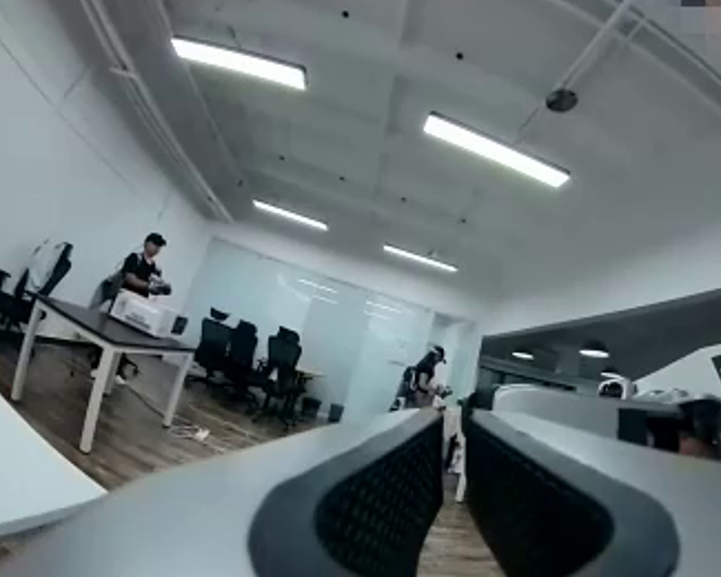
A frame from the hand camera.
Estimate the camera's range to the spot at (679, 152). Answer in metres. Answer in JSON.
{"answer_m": 2.08}

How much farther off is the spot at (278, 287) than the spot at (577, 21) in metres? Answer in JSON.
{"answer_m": 4.44}

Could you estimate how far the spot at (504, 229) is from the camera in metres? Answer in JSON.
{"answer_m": 4.97}

